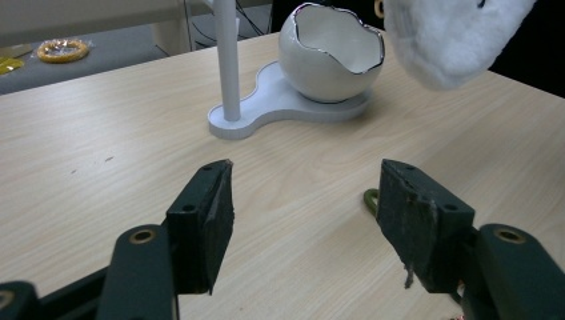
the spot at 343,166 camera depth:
31 cm
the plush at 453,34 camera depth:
20 cm
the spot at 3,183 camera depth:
27 cm
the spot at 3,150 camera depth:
30 cm
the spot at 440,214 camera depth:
7 cm
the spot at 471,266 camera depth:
7 cm
